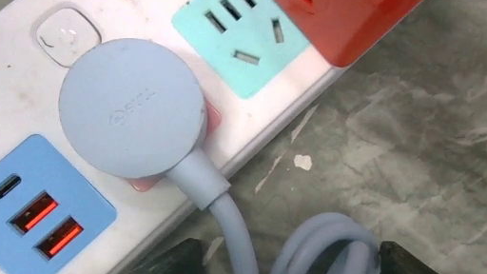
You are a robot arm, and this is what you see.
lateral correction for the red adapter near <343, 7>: Right.
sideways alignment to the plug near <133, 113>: Left by 4 cm.
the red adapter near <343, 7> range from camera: 11 cm.
